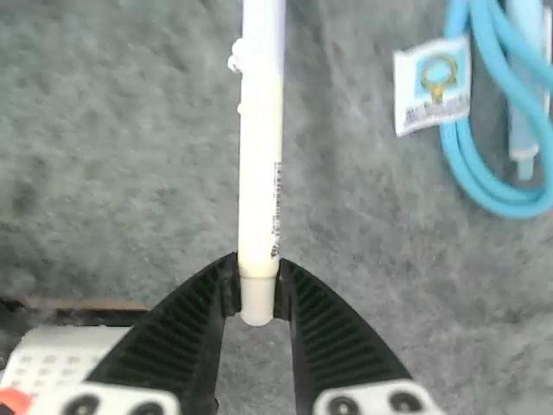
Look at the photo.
the white pen at <262, 130> distance from lens: 0.122 m
depth offset the surface at <49, 311> relative to the surface at <184, 23>: 0.050 m
measured depth of the surface at <373, 41>: 0.141 m
depth at the surface at <287, 305>: 0.120 m
